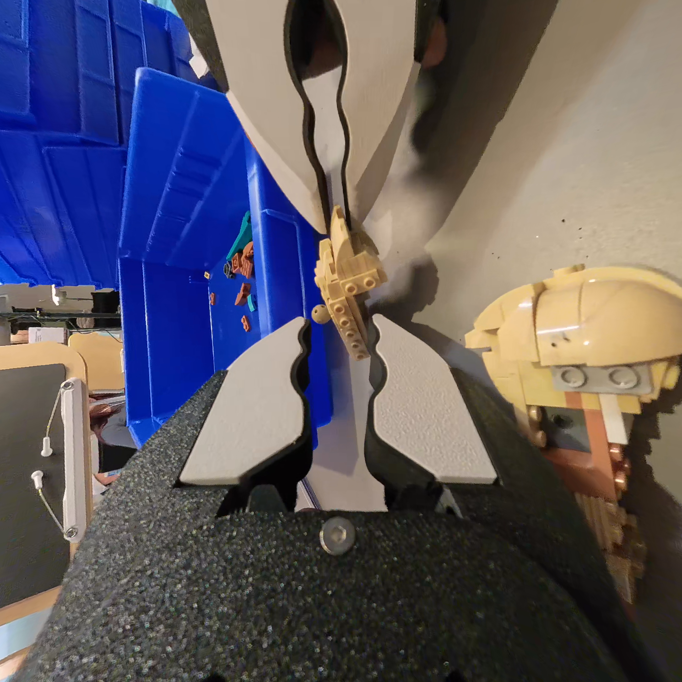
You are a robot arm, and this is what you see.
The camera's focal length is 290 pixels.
Camera distance of the spot at pixel <309, 595>, in centimetres? -> Roughly 4.3 centimetres.
How far does the spot at pixel <403, 244> lie from the point of view of this shot, in centimetres? -> Roughly 15.0 centimetres.
Out of the spot at pixel <310, 242> and the spot at pixel <531, 462>, which one is the farther away? -> The spot at pixel <310, 242>.
How much more remote from the camera is the spot at pixel <33, 585> than the spot at pixel <493, 579>, in centimetres? -> Roughly 30.2 centimetres.
depth of the spot at pixel <14, 583>
Answer in centimetres. -> Roughly 34.1 centimetres.
